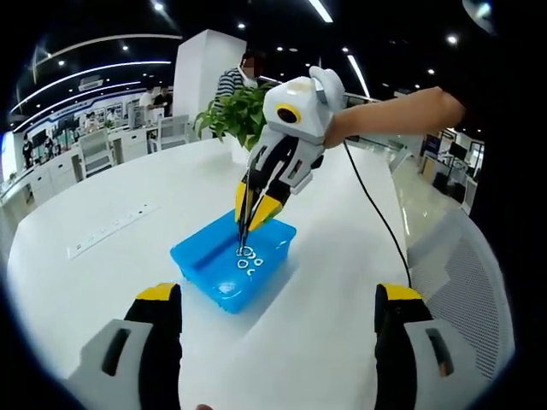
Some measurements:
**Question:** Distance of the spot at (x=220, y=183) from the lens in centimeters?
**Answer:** 53.9 cm

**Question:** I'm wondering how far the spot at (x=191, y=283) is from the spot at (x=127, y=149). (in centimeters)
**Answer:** 253.9 cm

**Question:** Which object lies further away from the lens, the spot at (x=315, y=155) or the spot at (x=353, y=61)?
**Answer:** The spot at (x=353, y=61)

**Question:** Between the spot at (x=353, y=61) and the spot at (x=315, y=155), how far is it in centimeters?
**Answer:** 443.3 cm

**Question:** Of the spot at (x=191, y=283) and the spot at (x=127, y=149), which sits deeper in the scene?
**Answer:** The spot at (x=127, y=149)

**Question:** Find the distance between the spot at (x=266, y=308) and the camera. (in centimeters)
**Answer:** 21.6 cm

